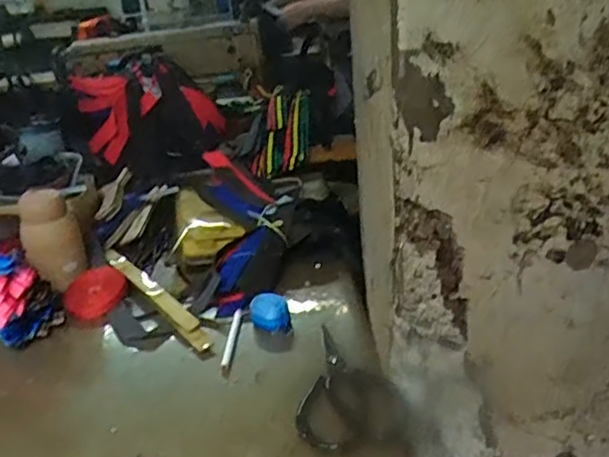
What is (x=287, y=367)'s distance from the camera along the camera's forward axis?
25.29 inches

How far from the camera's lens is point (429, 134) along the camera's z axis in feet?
1.327

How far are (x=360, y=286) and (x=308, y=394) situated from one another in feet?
0.756

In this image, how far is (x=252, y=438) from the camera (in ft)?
1.826

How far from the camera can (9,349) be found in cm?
72.8

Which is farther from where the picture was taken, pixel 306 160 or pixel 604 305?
pixel 306 160

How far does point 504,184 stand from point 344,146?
2.599 feet

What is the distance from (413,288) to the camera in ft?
1.508

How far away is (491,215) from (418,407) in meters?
0.226

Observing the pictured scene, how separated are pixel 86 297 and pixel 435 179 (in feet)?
1.765

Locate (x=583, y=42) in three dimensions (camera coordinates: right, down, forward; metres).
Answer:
(0.176, -0.117, 0.382)

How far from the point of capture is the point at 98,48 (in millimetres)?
1403

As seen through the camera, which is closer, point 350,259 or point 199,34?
point 350,259

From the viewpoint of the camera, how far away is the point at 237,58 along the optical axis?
57.13 inches

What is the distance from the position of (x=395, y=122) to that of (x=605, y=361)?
262 mm

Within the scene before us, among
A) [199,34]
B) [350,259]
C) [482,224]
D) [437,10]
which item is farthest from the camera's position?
[199,34]

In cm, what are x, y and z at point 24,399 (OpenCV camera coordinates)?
(-29.5, 18.0, 63.9)

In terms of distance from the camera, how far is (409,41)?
379 mm

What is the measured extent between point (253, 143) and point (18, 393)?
713 mm

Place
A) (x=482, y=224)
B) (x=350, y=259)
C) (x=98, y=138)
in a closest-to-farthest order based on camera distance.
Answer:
(x=482, y=224) → (x=350, y=259) → (x=98, y=138)

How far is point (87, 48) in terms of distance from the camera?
140.5cm

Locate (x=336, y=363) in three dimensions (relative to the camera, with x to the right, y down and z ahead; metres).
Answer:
(0.033, 0.139, 0.625)

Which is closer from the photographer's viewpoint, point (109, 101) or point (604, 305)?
point (604, 305)
